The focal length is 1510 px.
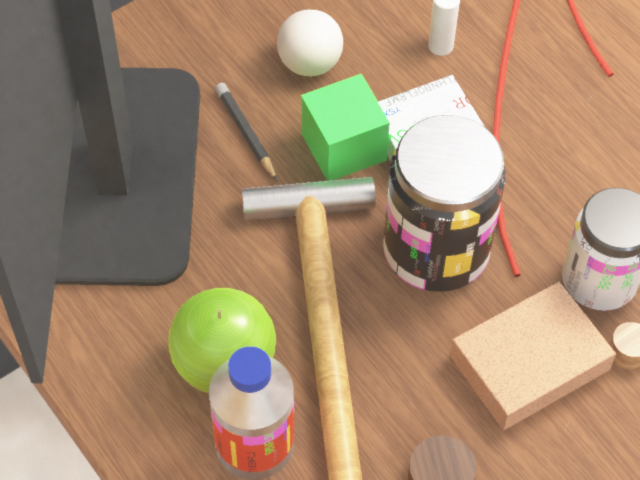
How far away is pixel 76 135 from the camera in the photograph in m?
1.30

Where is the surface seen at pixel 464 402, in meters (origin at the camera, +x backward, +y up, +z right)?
(-1.184, -0.128, 0.114)

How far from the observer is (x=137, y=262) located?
4.053 feet

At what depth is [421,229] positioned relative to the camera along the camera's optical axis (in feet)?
3.79

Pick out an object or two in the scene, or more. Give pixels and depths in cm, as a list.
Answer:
- box (531,355): 117.3 cm
- bottle (252,414): 106.4 cm

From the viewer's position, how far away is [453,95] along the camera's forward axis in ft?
4.28

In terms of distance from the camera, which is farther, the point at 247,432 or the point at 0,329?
the point at 0,329

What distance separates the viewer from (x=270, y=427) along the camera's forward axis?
1.07 metres

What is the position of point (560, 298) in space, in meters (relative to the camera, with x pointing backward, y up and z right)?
(-1.199, -0.047, 0.192)

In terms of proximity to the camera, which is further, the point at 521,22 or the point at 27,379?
the point at 27,379

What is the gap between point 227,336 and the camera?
3.701ft

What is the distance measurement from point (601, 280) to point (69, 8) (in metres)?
0.46

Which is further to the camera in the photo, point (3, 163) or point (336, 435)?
point (336, 435)

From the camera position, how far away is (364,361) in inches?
47.30

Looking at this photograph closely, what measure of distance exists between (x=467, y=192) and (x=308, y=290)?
0.544ft

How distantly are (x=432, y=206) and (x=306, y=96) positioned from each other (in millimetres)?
194

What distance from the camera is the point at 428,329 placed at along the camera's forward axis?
1217mm

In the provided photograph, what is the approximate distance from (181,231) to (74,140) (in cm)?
13.3
